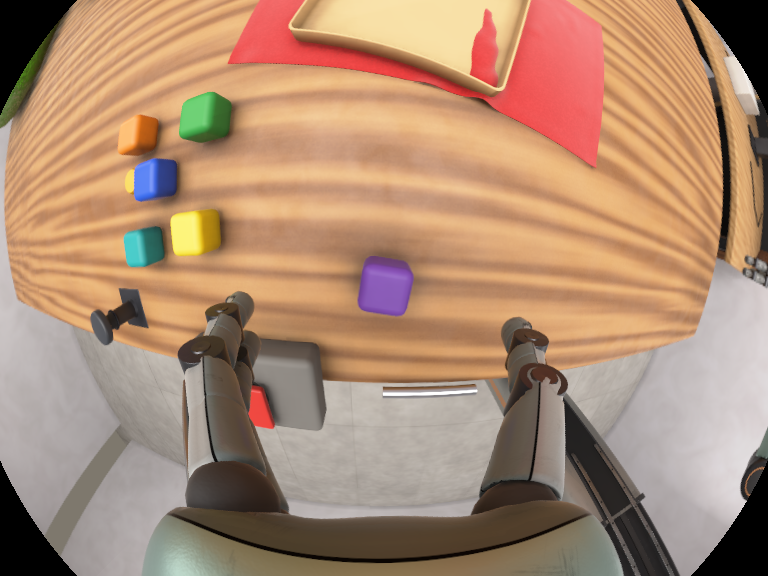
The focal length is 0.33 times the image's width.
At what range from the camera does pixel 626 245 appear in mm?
223

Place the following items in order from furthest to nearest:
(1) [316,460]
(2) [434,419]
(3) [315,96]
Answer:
(1) [316,460]
(2) [434,419]
(3) [315,96]

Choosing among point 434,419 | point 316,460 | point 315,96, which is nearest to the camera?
point 315,96

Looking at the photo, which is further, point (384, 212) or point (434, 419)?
point (434, 419)

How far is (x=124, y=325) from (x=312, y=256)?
35.7cm

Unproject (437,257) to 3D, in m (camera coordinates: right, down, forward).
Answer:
(0.049, -0.028, 0.227)

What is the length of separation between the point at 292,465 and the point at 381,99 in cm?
210.2

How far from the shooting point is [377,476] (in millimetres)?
1532

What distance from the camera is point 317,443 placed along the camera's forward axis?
138.1 cm

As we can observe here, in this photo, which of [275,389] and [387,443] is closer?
[275,389]

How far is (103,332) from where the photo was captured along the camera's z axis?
6.68 inches

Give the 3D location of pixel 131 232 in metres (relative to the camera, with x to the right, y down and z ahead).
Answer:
(-0.269, -0.059, 0.169)

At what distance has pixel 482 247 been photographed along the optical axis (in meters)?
0.224

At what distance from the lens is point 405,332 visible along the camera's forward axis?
25.2 centimetres

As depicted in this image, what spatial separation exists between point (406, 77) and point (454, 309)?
0.226 m

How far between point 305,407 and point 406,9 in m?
0.418

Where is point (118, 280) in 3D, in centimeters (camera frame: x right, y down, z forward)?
(-38.6, -1.1, 22.3)

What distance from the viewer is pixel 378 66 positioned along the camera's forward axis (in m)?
0.165

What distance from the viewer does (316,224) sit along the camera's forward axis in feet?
0.704

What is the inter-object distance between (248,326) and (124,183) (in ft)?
0.865

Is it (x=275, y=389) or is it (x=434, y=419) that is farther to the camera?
(x=434, y=419)

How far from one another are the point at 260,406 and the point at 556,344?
351 mm

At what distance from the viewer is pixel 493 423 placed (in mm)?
1360
